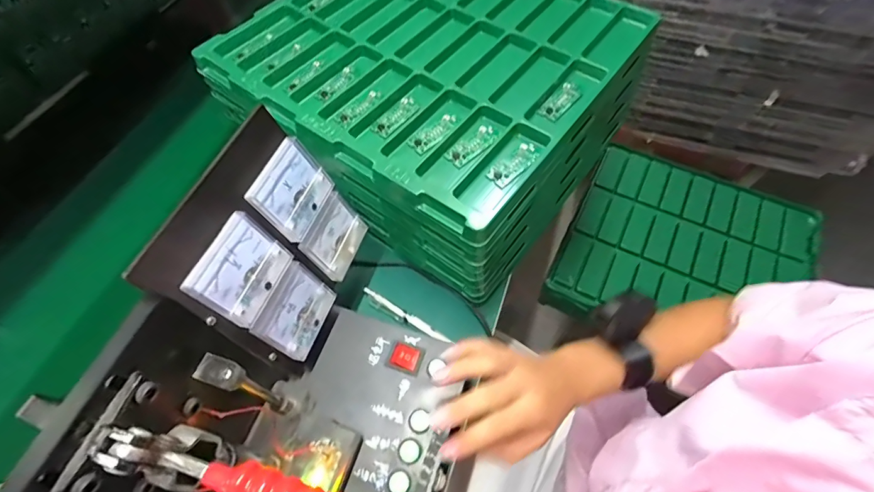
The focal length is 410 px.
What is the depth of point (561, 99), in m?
0.426
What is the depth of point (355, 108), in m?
0.430
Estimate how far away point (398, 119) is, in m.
0.423
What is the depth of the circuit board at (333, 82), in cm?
45.4
